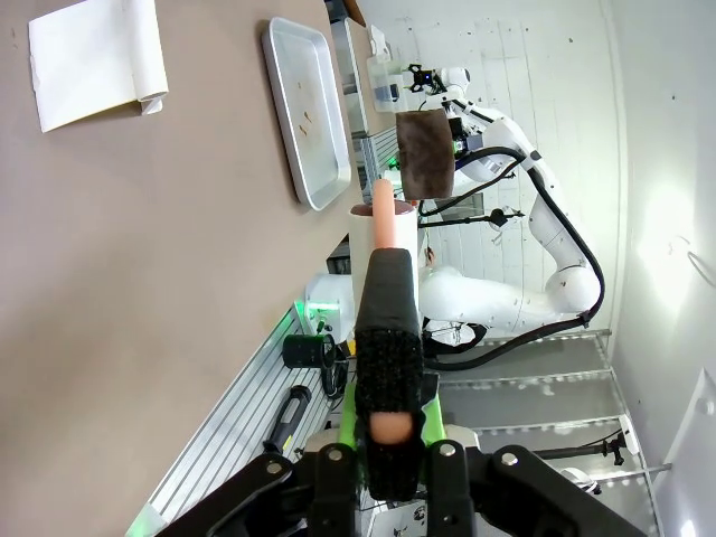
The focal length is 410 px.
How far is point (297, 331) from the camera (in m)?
0.970
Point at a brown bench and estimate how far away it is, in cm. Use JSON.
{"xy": [135, 291], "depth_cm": 34.3}
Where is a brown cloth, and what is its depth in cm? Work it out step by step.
Position in the image: (424, 151)
Edges: (422, 111), (429, 198)
Span in pixels = √((429 - 422)² + (198 - 111)²) = 87 px
Physical span ≈ 16.3 cm
Distance = focal length · physical span / span in pixels = 410 · 16.3 / 87 = 76.8 cm
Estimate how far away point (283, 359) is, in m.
0.894
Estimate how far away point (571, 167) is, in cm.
320.2
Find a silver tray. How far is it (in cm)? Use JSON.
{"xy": [319, 157], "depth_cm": 80.2}
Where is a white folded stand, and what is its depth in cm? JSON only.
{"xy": [95, 57], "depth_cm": 23.7}
